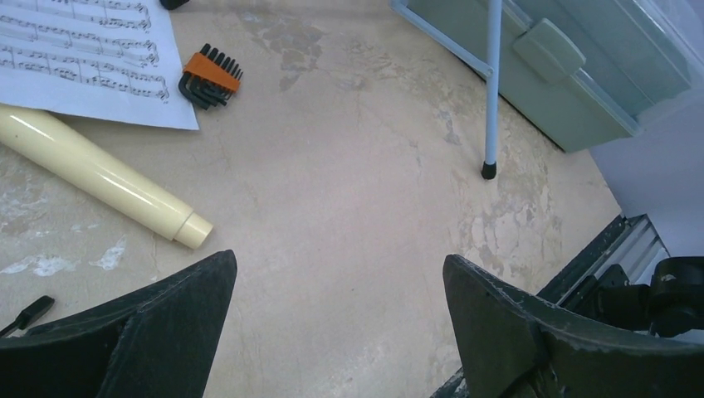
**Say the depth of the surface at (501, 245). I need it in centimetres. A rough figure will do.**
49 centimetres

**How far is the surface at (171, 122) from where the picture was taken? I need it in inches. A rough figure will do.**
12 inches

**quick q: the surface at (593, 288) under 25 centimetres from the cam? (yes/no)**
No

